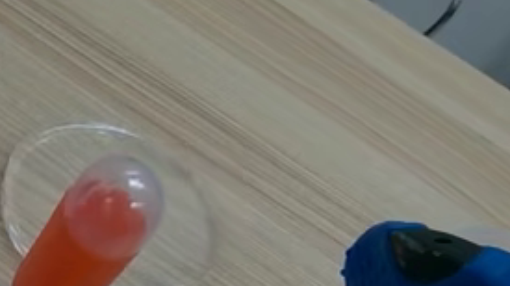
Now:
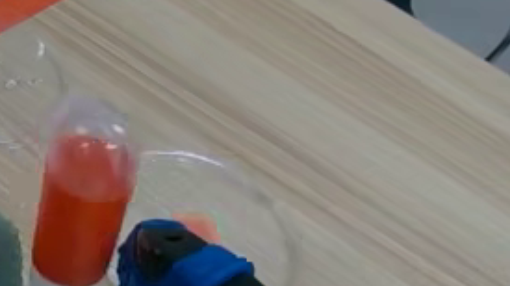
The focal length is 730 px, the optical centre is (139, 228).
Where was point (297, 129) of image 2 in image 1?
[225, 101]
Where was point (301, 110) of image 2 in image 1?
[229, 82]
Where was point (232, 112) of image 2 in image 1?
[158, 83]
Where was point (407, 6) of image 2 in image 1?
out of view
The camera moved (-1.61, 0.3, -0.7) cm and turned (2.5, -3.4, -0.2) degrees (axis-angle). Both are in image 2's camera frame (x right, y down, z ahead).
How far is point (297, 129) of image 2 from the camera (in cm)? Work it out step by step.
In image 1: (225, 101)
Lens distortion: small
Without the rotation = (225, 101) rotated by (-2.5, 3.4, 0.2) degrees = (269, 133)
Shift in x = 269 - 297 = -28 px
Pixels from centre = 269 - 139 = 130 px
Depth = (focal length * move right - pixels from centre * move ahead) / shift = (730 * (-1.61) - 130 * (-0.7)) / (-28) = (-1175.3 - (-91)) / (-28) = -1084.3 / (-28) = 38.7 cm
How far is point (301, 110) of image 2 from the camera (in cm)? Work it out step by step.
In image 1: (229, 82)
Lens distortion: small
Without the rotation = (229, 82) rotated by (-2.5, 3.4, 0.2) degrees = (273, 114)
Shift in x = 273 - 301 = -28 px
Pixels from centre = 273 - 139 = 134 px
Depth = (focal length * move right - pixels from centre * move ahead) / shift = (730 * (-1.61) - 134 * (-0.7)) / (-28) = (-1175.3 - (-93.8)) / (-28) = -1081.5 / (-28) = 38.6 cm
